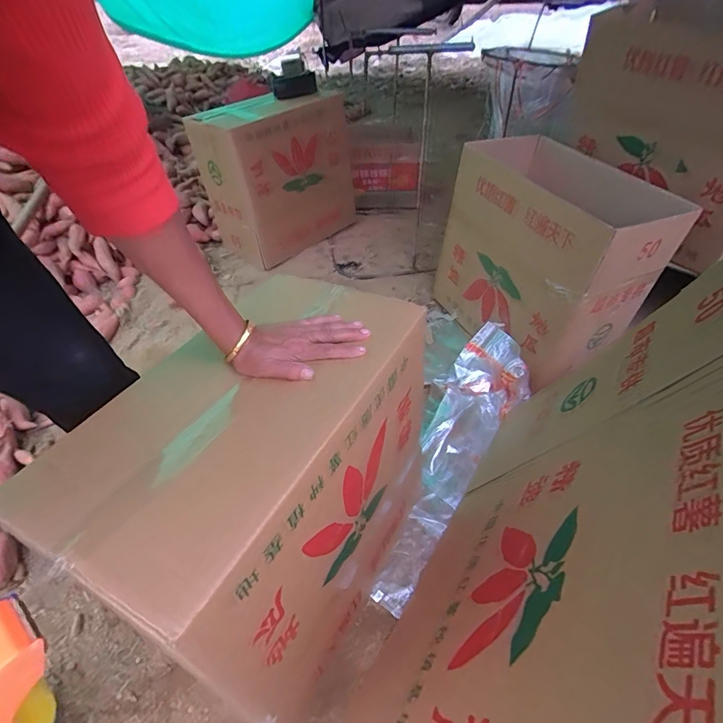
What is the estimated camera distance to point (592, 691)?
0.330 m

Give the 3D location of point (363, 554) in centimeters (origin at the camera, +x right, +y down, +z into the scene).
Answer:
(0.4, 34.1, 74.6)

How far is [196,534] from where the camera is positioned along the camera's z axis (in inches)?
15.08

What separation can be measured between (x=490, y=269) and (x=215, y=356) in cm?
79.5

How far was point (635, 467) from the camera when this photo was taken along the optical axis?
58.2 cm

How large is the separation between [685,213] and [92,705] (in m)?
1.398

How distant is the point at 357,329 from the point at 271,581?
319mm

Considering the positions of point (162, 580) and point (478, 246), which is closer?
point (162, 580)

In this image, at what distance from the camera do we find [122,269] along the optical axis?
60.55 inches

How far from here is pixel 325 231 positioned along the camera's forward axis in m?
1.646

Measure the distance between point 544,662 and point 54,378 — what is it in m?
0.614

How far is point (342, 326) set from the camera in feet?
1.932

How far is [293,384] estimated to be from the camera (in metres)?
0.528

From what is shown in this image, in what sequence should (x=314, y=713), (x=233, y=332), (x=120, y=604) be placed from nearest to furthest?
(x=120, y=604)
(x=233, y=332)
(x=314, y=713)

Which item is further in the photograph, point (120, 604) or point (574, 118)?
point (574, 118)

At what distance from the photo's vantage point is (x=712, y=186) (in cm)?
93.8

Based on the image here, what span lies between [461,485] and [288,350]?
556 millimetres

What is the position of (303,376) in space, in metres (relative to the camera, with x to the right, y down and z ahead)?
(-0.069, 0.019, 0.518)

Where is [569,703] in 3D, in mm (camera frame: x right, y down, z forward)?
(171, 282, 339)

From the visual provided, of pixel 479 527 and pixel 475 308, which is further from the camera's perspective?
pixel 475 308

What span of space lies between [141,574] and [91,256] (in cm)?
145.6

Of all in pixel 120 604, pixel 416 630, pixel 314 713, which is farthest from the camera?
pixel 416 630

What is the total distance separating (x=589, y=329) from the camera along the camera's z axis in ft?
3.396
